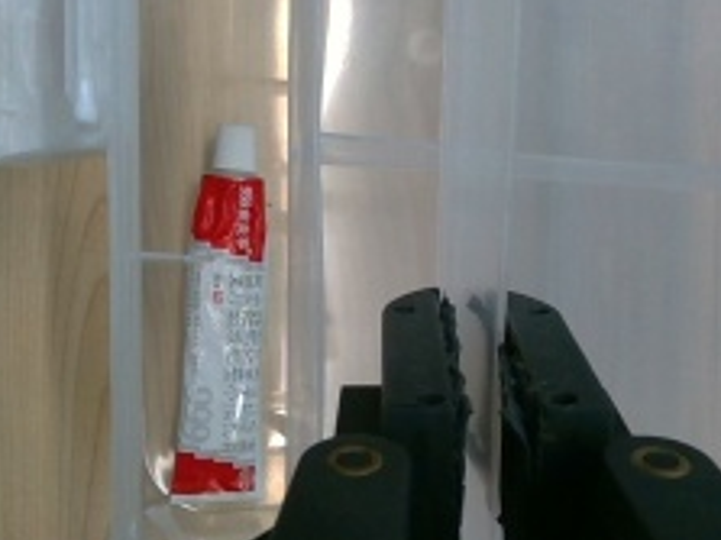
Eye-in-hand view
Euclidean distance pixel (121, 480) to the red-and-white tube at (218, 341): 0.062 meters.
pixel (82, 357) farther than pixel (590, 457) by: 0.176 meters.
